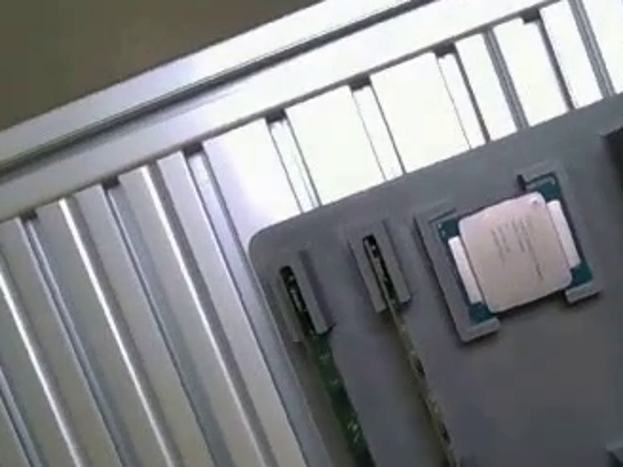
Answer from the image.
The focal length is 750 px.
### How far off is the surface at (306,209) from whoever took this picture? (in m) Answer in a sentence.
From where the picture was taken, the surface at (306,209) is about 0.338 m away.

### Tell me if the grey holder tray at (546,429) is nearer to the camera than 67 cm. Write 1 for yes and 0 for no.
1

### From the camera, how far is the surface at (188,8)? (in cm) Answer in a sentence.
Looking through the camera, the surface at (188,8) is about 120.0 cm away.

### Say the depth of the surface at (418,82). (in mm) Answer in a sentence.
The camera is separated from the surface at (418,82) by 332 mm.

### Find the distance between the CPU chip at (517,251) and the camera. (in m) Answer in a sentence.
The z-distance from the camera to the CPU chip at (517,251) is 0.302 m.

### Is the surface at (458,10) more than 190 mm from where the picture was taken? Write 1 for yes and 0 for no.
1

